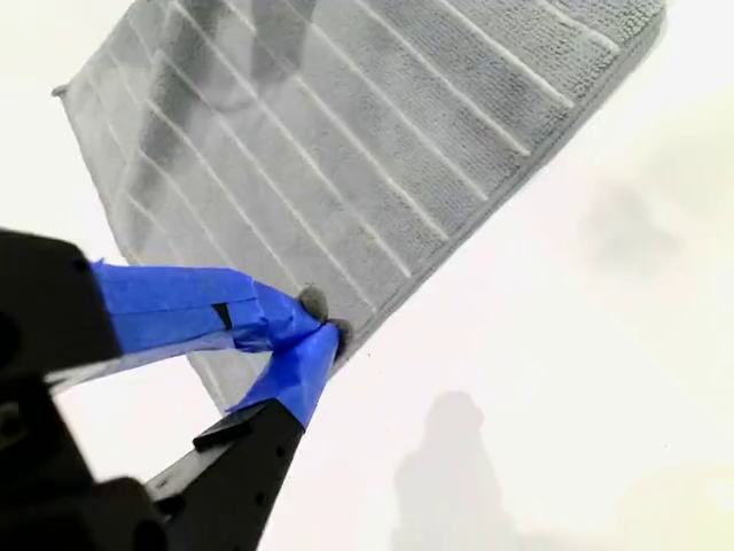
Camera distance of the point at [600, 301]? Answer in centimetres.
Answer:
20.4 centimetres
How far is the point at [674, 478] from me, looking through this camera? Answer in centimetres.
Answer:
19.1 centimetres
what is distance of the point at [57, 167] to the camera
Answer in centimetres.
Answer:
35.4 centimetres
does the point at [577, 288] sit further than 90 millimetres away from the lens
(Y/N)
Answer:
Y
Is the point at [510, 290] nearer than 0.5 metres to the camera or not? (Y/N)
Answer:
Y
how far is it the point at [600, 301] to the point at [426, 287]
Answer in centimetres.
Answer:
7.3 centimetres
